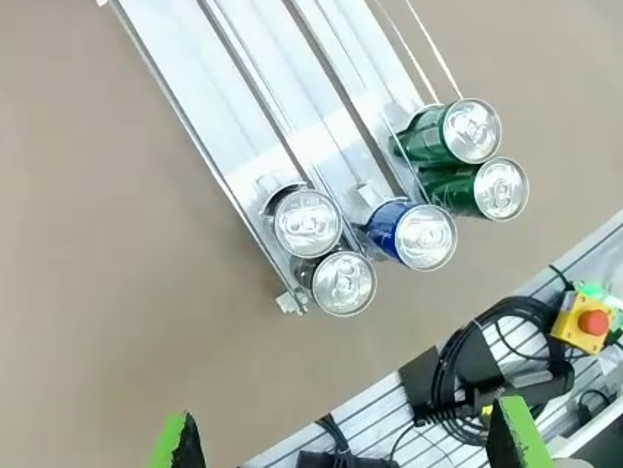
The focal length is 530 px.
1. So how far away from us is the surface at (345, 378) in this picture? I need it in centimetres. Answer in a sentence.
It's about 54.9 cm away.
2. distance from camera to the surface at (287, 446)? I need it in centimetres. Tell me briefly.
69.6 cm or so.
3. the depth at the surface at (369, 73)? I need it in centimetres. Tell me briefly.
Looks like 51.6 cm.
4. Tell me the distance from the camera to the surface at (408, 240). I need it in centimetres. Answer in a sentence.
That's 39.5 cm.
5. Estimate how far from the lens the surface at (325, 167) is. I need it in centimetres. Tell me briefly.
Maybe 51.6 cm.
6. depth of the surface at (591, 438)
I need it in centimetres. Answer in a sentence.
That's 72.1 cm.
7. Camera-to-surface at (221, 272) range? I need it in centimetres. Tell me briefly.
51.5 cm.
